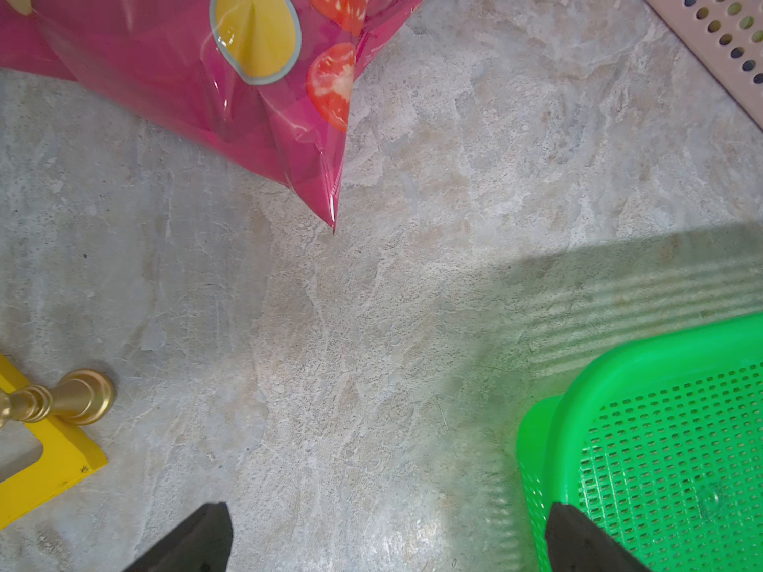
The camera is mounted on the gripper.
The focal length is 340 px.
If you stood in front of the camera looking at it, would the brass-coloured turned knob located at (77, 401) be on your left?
no

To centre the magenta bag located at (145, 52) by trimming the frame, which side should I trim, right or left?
right

